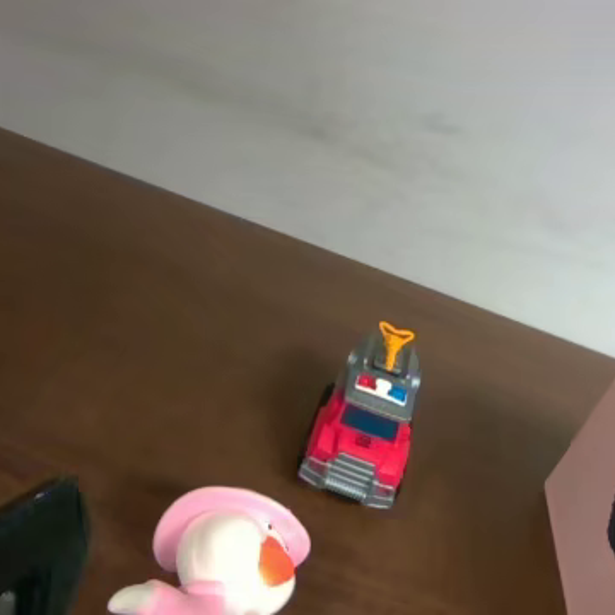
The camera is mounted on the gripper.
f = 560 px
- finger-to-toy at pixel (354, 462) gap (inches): 9
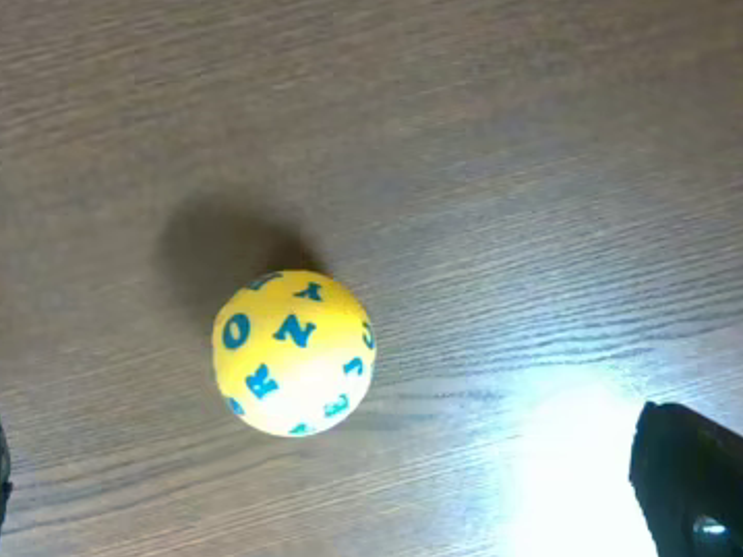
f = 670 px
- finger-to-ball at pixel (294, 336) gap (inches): 6
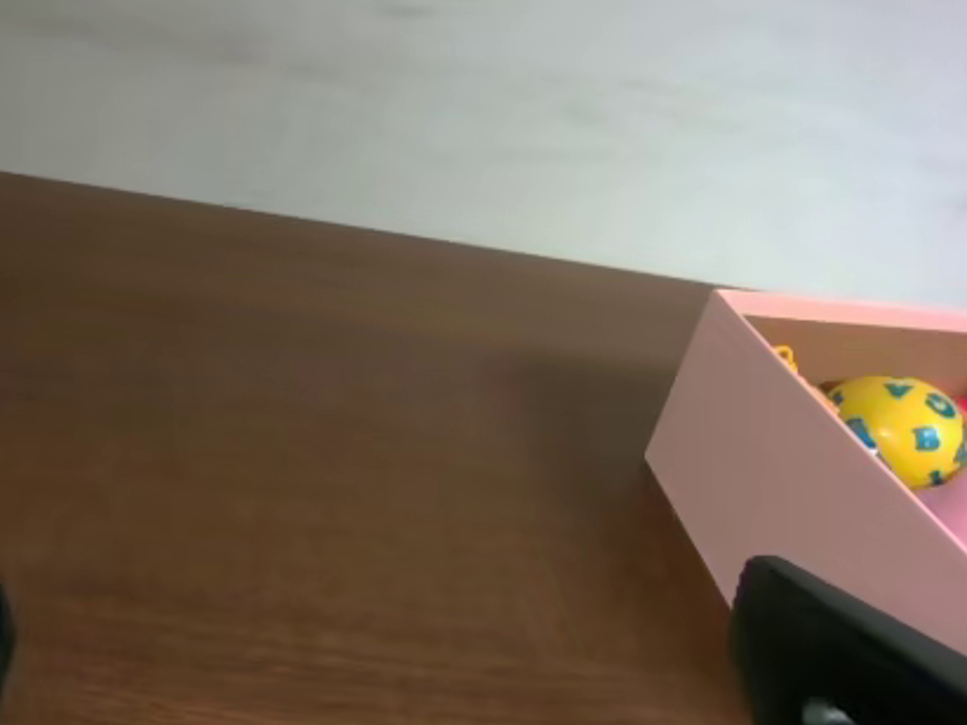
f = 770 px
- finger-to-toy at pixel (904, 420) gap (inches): 14
